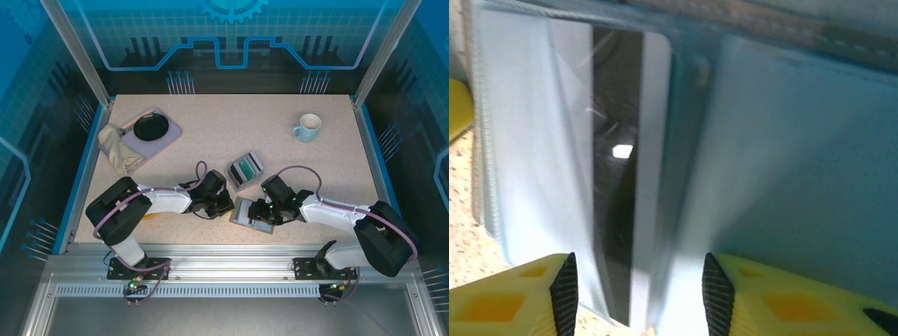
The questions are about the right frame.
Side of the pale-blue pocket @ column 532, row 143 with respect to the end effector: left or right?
Left for the pale-blue pocket @ column 532, row 143.
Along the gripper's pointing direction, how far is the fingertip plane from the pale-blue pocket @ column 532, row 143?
I'd say 27 mm.
